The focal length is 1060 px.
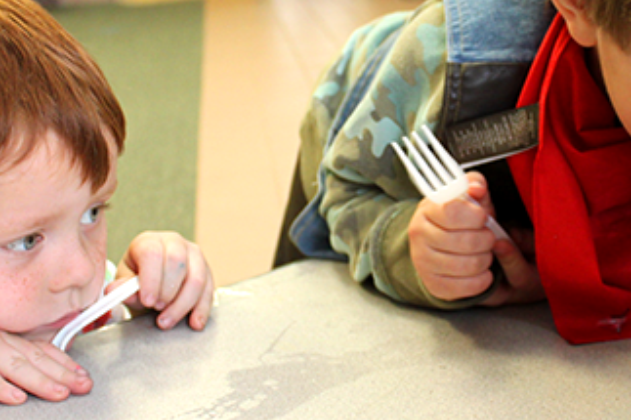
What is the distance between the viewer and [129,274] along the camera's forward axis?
0.85 metres

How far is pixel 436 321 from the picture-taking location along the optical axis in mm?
778

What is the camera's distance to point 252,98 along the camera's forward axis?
3403mm

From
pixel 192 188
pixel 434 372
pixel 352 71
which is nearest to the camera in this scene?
pixel 434 372

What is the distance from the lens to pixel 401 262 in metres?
0.81

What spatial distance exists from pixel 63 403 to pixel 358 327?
21 cm

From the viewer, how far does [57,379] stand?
2.25 ft

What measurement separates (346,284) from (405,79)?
185 mm

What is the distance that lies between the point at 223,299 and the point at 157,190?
5.18ft

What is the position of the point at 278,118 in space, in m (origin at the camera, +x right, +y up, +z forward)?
(-0.11, 0.27, 3.10)

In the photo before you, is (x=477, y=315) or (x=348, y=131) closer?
(x=477, y=315)

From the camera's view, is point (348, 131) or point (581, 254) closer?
point (581, 254)

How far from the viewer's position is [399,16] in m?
1.11

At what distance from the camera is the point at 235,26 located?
16.9ft

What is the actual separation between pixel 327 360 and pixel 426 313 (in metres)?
0.12

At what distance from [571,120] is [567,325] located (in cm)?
15

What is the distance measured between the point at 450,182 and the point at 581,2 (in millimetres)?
157

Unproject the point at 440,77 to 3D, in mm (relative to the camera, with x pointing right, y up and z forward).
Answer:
(106, 112, 887)

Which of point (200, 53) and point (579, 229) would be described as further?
point (200, 53)

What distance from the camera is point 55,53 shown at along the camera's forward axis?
766 millimetres

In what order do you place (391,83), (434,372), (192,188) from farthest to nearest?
(192,188) → (391,83) → (434,372)

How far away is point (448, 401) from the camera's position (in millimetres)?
639

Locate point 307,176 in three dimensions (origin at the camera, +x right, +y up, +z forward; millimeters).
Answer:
(-8, 37, 1174)
